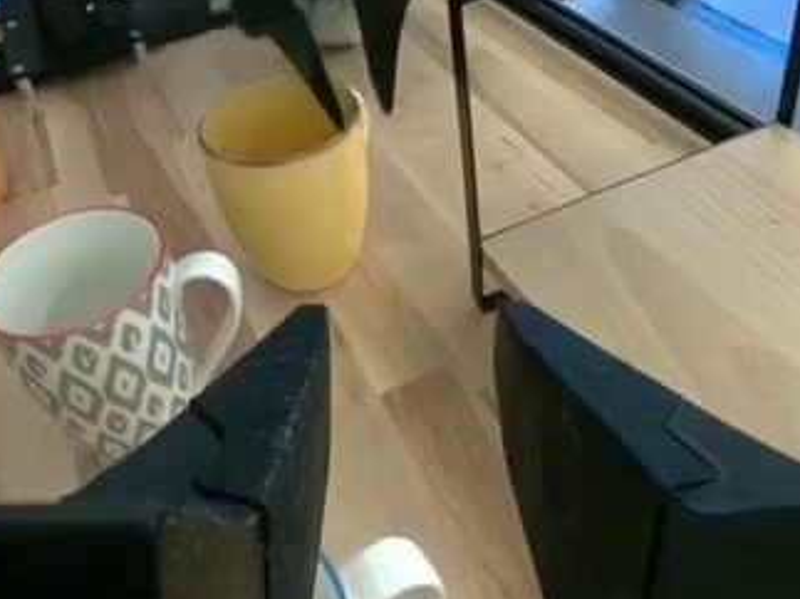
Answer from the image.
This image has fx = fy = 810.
Which direction and how far sideways to align the fingertips with the yellow-lined mug at (288, 164)? Reply in plain English. Answer: Approximately 3.6 cm left.
How far does the TCP still need to travel forward to reach the level of the pale handle at (392, 582)? Reply in plain English. Answer: About 8.2 cm, forward only.
Determine, in the wrist camera frame, whether the TCP must shift up or down to point straight at the pale handle at (392, 582). Reply in plain English. Answer: The answer is down.
Give the along-axis distance from the fingertip plane to the yellow-lined mug at (288, 164). Reply in plain English. Answer: Around 28.2 cm to go.
